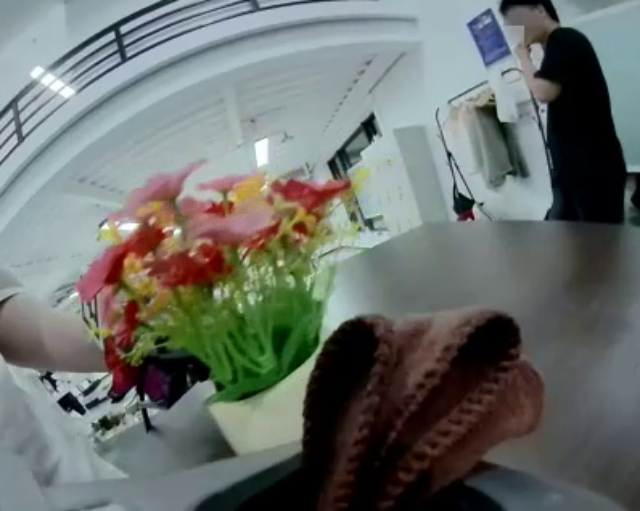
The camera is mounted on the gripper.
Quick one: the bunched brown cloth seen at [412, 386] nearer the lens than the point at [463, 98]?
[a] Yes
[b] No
[a] Yes
